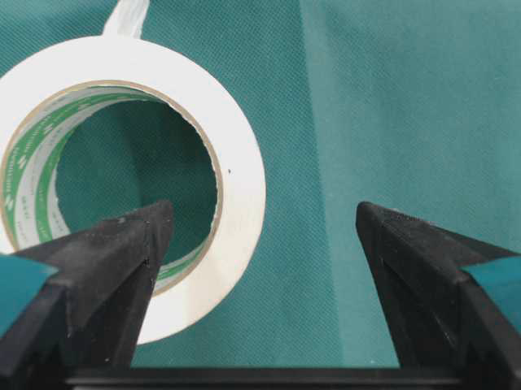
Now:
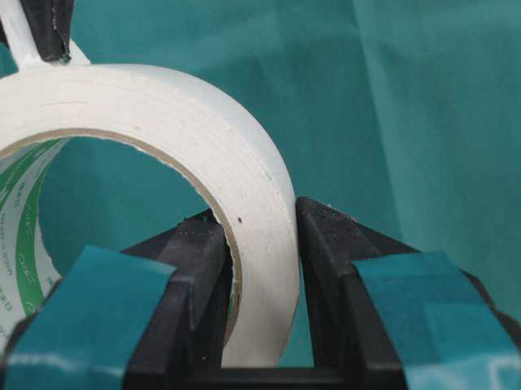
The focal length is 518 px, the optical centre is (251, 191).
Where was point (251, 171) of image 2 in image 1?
moved
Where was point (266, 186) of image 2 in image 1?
moved
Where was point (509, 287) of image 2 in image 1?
out of view
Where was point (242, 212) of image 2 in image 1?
moved
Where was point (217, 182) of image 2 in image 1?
moved
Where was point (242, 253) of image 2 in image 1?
moved
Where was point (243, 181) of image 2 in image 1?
moved
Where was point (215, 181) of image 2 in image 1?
moved
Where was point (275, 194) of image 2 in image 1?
moved
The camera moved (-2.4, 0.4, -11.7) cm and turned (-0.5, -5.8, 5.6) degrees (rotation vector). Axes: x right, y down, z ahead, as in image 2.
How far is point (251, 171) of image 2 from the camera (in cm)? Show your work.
Same point in image 1: it moved, so can't triangulate
Depth ≈ 12.2 cm
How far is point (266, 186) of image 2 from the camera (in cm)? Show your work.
Same point in image 1: it moved, so can't triangulate
Depth ≈ 12.3 cm
